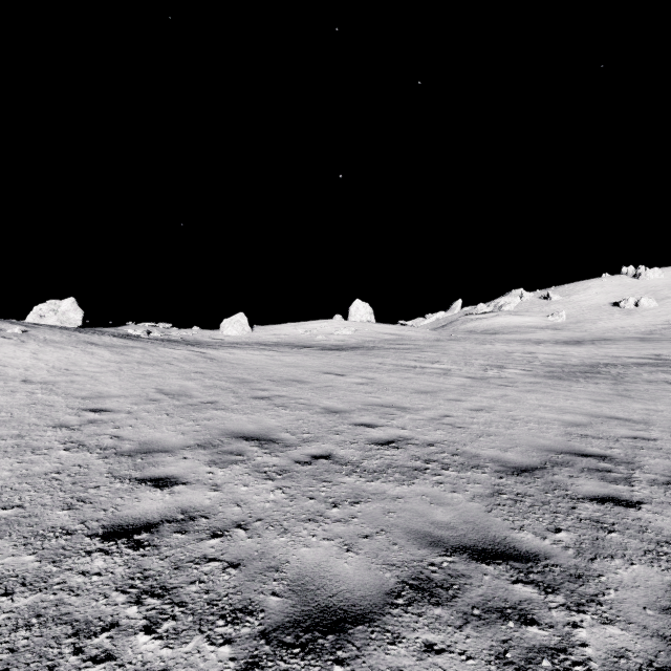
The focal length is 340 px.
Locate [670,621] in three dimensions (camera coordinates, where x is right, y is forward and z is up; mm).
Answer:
(2459, 2463, -2097)

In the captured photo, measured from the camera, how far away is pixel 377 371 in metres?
14.9

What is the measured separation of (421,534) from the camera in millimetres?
3459

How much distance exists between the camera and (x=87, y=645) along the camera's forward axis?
2160 mm

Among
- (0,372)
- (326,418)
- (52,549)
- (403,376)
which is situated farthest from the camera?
(403,376)

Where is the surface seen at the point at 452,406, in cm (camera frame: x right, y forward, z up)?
(328, 941, -199)

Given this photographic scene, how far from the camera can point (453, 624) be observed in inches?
94.0

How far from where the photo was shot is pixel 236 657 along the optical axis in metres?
2.10

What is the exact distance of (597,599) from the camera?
2.65 m

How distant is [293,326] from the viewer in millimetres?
39000

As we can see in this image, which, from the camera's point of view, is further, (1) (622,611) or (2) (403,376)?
(2) (403,376)

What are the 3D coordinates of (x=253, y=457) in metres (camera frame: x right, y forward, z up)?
(-1.30, 5.29, -1.93)

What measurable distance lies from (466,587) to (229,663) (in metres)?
1.85

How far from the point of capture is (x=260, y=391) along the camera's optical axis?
32.7 feet

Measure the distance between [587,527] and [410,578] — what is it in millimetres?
2283

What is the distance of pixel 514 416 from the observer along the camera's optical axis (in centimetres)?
863

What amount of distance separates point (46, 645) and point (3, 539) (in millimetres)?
1601

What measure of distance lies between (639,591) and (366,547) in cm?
224

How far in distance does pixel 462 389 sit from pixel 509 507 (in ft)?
27.0

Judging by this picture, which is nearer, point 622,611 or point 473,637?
point 473,637

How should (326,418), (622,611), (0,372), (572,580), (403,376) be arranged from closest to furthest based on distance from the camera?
(622,611) < (572,580) < (326,418) < (0,372) < (403,376)

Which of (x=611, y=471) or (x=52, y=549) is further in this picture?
(x=611, y=471)

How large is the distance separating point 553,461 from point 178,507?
5754 millimetres
